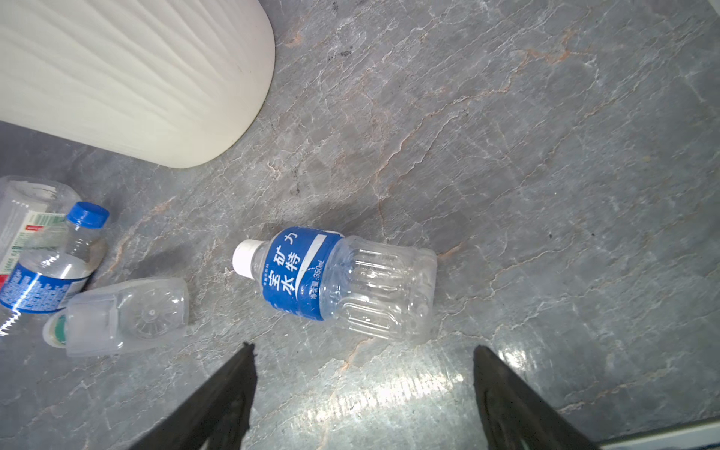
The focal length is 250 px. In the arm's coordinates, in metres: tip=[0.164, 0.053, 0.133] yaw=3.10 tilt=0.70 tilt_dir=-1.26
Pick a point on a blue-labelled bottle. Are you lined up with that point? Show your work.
Blue-labelled bottle: pixel (351, 282)
Going straight down, the gripper lands at: (403, 308)
Gap right in the picture ≈ -0.029 m
Gap up in the picture ≈ 0.023 m
Picture right, in the arm's axes = (cos(yaw), sin(yaw)) = (cos(3.10), sin(3.10)) = (-0.999, 0.042)
Picture up, in the arm's axes = (-sin(yaw), cos(yaw)) = (-0.042, -0.999)
Move = gap right × picture right + gap up × picture up = -0.029 × (-0.999, 0.042) + 0.023 × (-0.042, -0.999) = (0.028, -0.024) m
New position = tip + move = (0.164, 0.053) + (0.028, -0.024) = (0.192, 0.029) m
Length of the move = √(0.028² + (-0.024)²) = 0.037 m
Lined up (within 0.02 m)? 0.037 ≥ 0.02, so no
